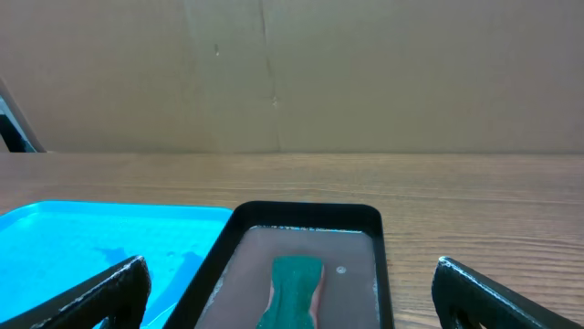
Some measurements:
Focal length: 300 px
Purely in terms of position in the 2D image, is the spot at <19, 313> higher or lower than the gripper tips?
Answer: Lower.
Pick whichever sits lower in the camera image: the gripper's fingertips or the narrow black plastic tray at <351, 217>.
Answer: The gripper's fingertips.
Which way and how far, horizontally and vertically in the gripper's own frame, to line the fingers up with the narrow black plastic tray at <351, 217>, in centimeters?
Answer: 7.8 centimeters right; 15.0 centimeters down.
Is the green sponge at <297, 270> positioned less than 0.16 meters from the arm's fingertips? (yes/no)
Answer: No.
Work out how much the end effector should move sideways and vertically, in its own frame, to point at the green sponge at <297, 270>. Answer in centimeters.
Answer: 0.7 centimeters right; 16.4 centimeters down.
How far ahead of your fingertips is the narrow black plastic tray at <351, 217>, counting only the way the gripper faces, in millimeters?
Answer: Around 246 millimeters.
